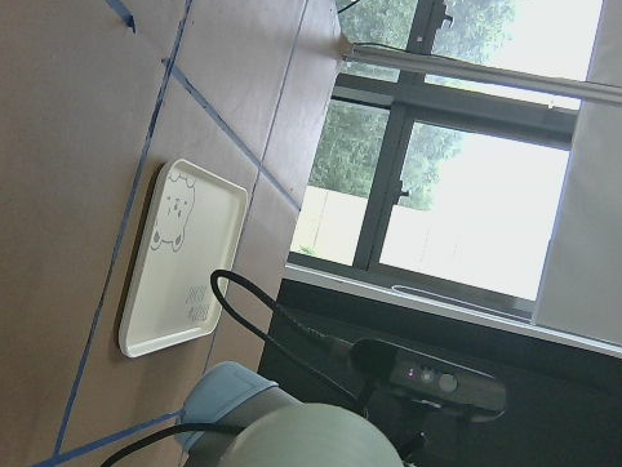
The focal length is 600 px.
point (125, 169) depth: 56 centimetres
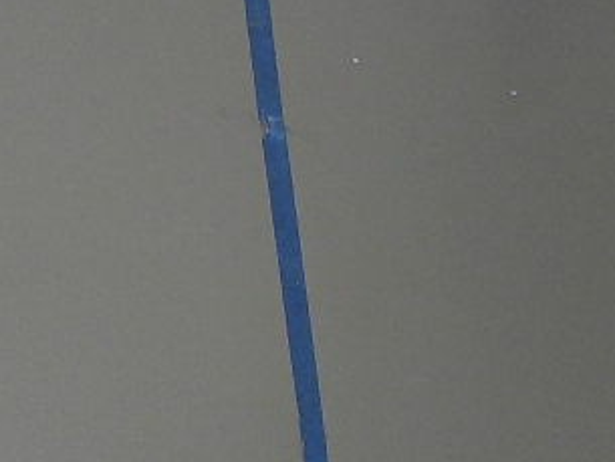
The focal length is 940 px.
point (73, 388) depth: 38 centimetres
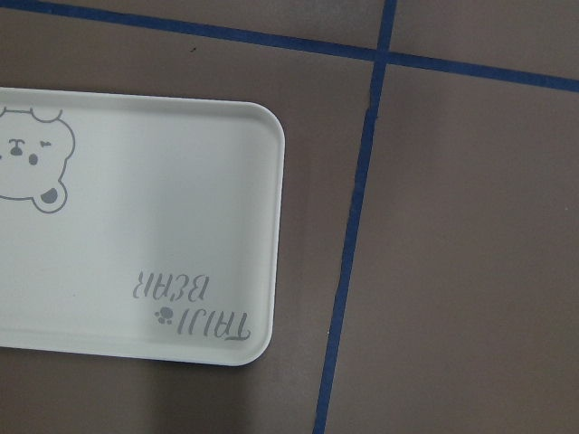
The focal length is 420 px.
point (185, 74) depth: 36 centimetres
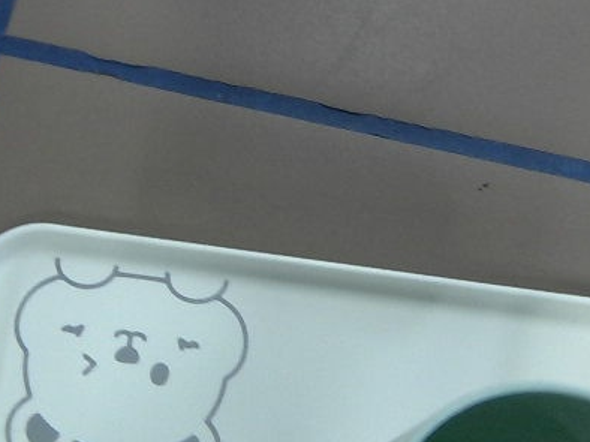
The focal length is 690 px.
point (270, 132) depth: 32 centimetres
